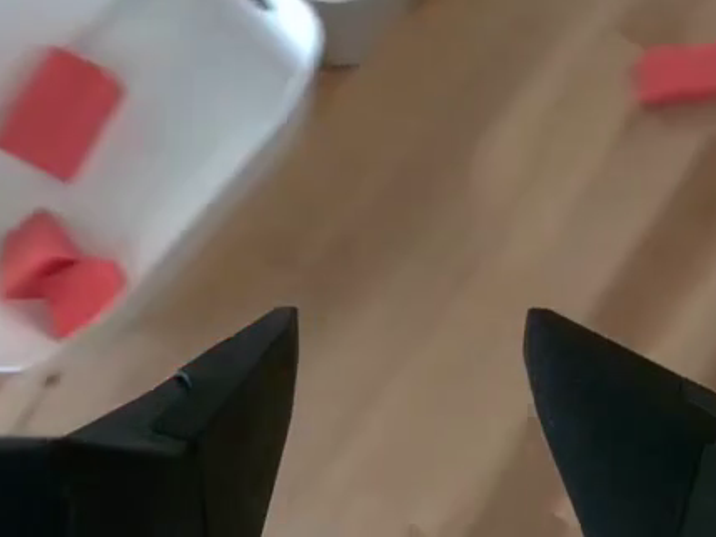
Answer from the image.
From the gripper, is the white bin @ (184, 14) toward the right or left edge of the image?

left

relative to the red block @ (64, 104), is the white bin @ (184, 14) down or up in the photo

up

Are the gripper's fingertips right or left of the red block @ (64, 104) from this viewpoint?

right

Say the robot moves its gripper 50 centimeters forward in the direction it's pointing. Would the fingertips end up short of where they'd be level with the white bin @ (184, 14)? Write 1 for yes and 0 for no.

0

